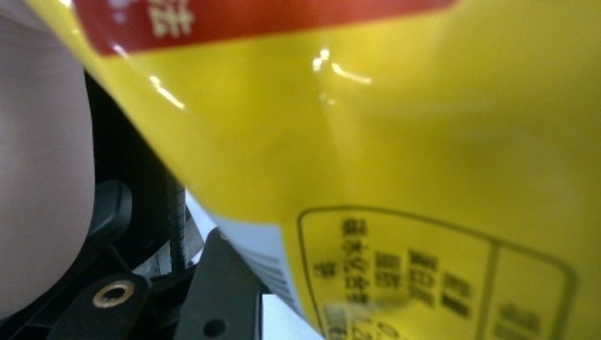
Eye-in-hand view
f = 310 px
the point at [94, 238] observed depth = 0.26 m
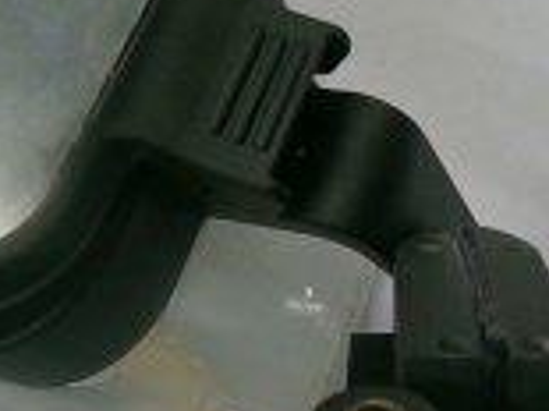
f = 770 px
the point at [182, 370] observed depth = 0.18 m
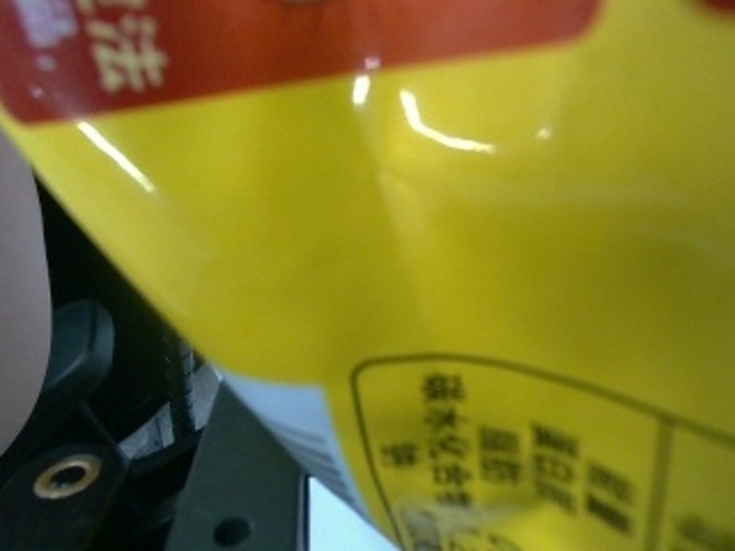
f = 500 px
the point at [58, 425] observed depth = 0.28 m
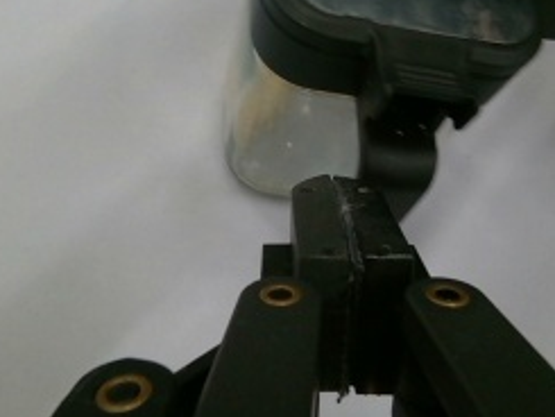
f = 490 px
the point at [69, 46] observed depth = 0.20 m
